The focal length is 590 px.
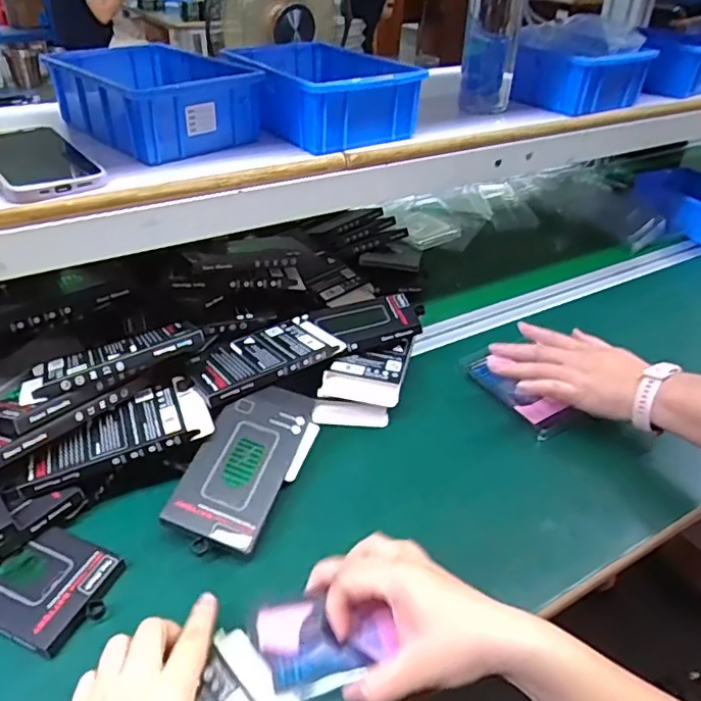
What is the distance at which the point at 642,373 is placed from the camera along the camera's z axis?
552 mm

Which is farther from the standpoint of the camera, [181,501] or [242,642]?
[181,501]

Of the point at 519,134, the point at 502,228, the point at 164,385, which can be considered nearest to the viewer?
the point at 164,385

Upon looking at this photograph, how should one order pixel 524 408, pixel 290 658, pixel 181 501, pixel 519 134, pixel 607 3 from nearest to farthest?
pixel 290 658, pixel 181 501, pixel 524 408, pixel 519 134, pixel 607 3

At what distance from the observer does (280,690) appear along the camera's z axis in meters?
0.391

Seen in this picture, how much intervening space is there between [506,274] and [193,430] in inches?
25.39

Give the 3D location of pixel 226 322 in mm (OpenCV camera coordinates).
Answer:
(-129, -29, 611)

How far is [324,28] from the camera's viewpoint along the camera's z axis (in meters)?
1.548

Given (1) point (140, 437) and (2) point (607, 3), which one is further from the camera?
(2) point (607, 3)

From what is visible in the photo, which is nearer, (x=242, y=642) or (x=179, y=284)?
(x=242, y=642)

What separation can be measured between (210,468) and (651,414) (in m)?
0.395

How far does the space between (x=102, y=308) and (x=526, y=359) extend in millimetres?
442

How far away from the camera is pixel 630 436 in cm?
57.2

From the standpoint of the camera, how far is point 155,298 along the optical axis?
0.605 m

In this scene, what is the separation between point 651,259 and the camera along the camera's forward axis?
2.820 feet

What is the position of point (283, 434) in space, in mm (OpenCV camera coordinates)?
(-60, 74, 526)

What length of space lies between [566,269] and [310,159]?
1.942ft

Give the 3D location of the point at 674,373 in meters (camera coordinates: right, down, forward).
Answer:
(0.290, 0.021, 0.537)

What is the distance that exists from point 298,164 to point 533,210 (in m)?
0.609

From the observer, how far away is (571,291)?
765 millimetres

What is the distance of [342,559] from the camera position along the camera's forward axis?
44.6cm

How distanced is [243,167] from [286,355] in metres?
0.178

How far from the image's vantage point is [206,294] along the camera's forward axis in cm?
61.6
